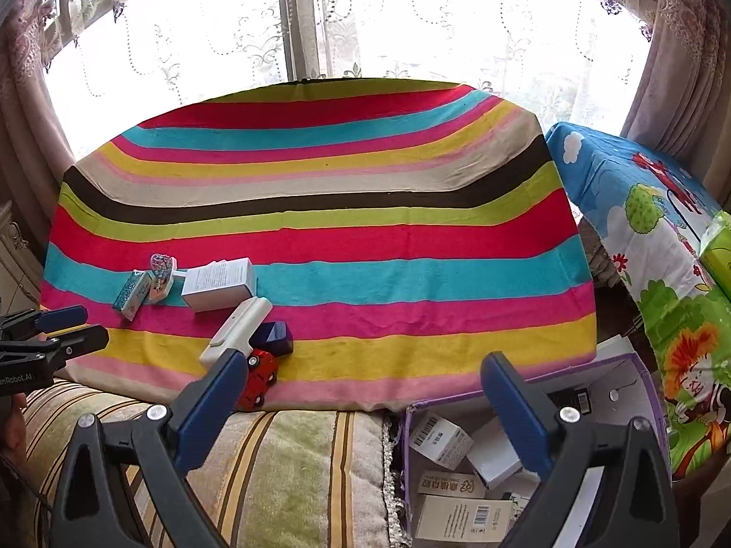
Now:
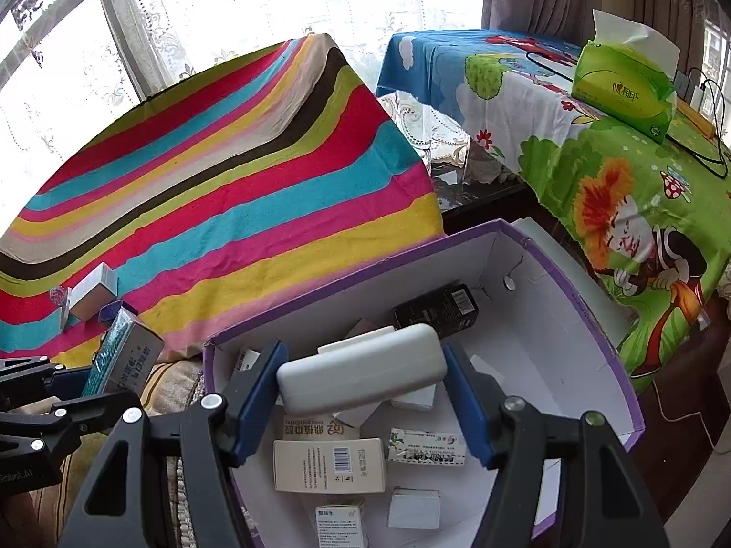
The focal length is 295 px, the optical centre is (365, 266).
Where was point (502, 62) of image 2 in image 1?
[655, 201]
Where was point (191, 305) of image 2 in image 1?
[381, 356]
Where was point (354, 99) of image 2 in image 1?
[552, 199]
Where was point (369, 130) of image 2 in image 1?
[558, 235]
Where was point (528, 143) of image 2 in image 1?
[655, 283]
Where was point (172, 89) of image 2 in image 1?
[334, 83]
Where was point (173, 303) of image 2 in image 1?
[356, 347]
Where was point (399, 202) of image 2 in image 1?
[572, 313]
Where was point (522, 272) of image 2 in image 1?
[630, 391]
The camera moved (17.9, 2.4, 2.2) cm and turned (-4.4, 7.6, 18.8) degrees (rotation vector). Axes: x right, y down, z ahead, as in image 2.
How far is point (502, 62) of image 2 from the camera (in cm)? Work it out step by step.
Match in image 1: (655, 201)
Lens distortion: too large to triangulate
Estimated depth ≈ 31.9 cm
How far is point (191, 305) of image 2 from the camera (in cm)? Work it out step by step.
Match in image 1: (381, 356)
Lens distortion: too large to triangulate
Estimated depth ≈ 25.7 cm
